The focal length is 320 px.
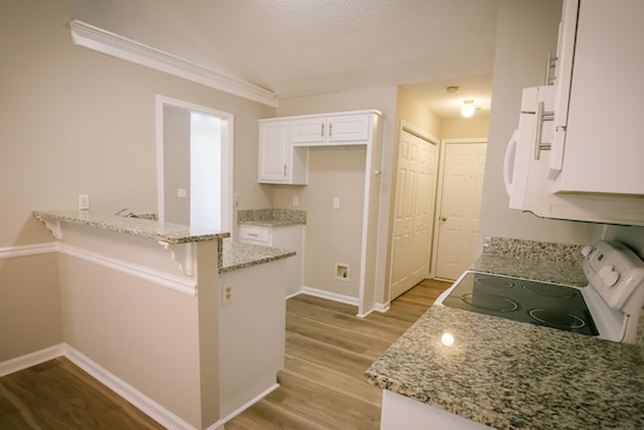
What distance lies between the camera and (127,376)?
6.50ft

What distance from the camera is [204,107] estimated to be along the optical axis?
3.35 meters

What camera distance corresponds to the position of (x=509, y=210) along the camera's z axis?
2.07m

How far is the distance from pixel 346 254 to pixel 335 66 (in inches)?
80.3

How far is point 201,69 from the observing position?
10.5ft

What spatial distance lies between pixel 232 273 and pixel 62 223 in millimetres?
1567

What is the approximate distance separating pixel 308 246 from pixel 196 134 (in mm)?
2904

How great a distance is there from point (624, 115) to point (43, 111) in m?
3.08

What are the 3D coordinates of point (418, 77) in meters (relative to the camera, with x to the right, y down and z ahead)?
(0.94, -1.33, 3.18)

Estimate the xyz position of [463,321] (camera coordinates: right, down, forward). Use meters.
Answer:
(0.47, 0.36, 1.07)

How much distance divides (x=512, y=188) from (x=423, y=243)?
3.73 meters

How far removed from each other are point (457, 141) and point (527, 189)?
4.03m

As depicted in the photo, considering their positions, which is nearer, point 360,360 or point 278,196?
point 360,360

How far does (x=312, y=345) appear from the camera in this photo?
109 inches

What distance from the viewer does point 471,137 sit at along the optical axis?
185 inches

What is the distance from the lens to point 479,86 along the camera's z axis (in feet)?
11.0

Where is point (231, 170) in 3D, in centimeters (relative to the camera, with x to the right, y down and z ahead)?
(-104, -50, 372)

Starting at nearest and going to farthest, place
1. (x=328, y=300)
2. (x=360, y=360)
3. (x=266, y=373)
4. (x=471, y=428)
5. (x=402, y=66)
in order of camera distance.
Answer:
(x=471, y=428), (x=266, y=373), (x=360, y=360), (x=402, y=66), (x=328, y=300)

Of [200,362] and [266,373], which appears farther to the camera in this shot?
[266,373]

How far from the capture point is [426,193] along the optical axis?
4.69m

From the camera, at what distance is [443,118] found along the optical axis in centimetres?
489

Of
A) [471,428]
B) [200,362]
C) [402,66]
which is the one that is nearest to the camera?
[471,428]
